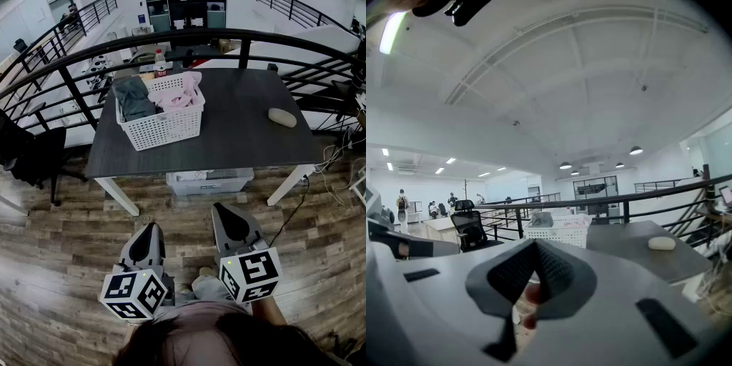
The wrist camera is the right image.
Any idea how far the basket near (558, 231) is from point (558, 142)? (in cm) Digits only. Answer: 488
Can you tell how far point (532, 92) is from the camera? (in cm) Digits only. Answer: 228
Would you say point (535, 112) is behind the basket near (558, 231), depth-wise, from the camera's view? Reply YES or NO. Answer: YES
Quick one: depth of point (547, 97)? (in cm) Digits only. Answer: 263
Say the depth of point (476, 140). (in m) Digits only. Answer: 2.38
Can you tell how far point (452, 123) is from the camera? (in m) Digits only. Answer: 1.75
